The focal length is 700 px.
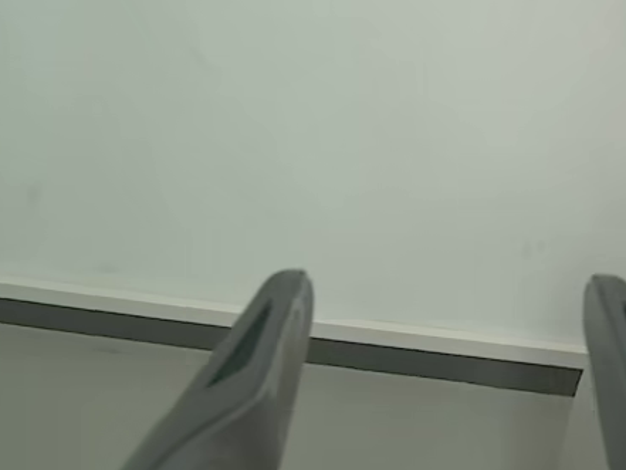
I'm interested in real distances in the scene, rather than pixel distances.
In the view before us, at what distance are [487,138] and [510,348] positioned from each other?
0.250 meters

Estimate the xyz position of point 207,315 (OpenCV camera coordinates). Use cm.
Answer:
(-12.0, 9.4, 85.1)

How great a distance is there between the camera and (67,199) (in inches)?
33.13

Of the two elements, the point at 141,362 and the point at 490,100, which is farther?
the point at 141,362

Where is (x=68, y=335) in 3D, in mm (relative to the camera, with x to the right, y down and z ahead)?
(-294, 124, 925)

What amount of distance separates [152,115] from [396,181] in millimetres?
258

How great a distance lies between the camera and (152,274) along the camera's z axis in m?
0.860

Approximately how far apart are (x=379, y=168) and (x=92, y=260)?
36.8 centimetres

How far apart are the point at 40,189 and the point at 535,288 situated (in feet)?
1.835

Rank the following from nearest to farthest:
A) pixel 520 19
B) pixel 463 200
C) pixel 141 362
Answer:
pixel 520 19, pixel 463 200, pixel 141 362

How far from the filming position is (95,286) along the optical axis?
0.890 meters

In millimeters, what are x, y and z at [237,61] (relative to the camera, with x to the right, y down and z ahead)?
(-71, -168, 706)

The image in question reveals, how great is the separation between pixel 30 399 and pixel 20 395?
0.013 meters

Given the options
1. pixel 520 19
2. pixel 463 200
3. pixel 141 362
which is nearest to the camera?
pixel 520 19

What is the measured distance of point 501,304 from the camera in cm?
75.2

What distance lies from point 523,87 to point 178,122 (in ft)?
1.158

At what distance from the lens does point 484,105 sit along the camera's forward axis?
654mm

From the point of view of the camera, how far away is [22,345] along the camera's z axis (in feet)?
2.988

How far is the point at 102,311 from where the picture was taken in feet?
2.928

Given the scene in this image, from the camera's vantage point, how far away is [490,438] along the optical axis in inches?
29.03

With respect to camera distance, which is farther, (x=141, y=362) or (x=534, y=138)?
(x=141, y=362)

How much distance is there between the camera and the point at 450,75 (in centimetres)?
65.1
